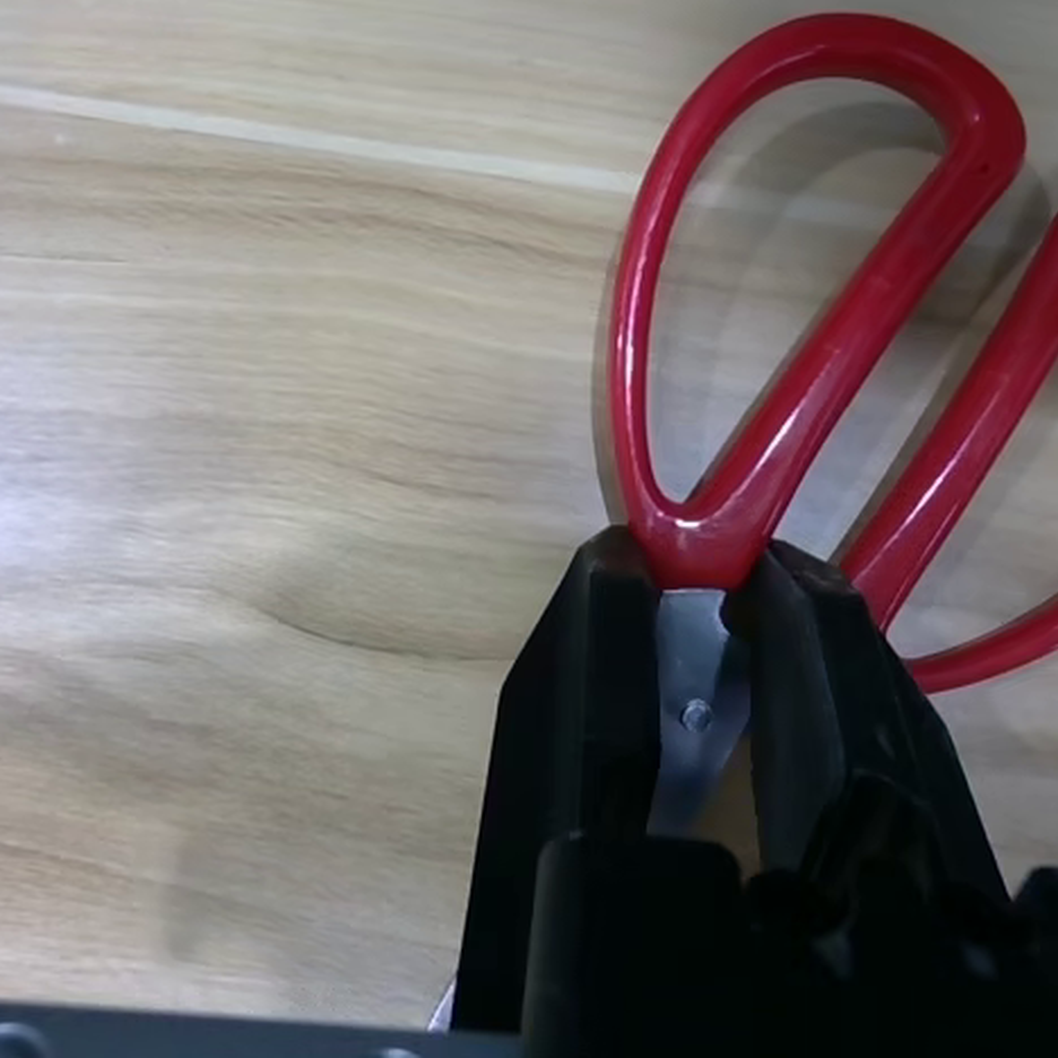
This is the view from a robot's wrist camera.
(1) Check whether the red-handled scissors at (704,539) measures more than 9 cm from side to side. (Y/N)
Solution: N.
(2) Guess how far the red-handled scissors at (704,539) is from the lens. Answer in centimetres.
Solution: 11.4 cm.
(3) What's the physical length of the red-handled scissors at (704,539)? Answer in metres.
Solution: 0.076 m.
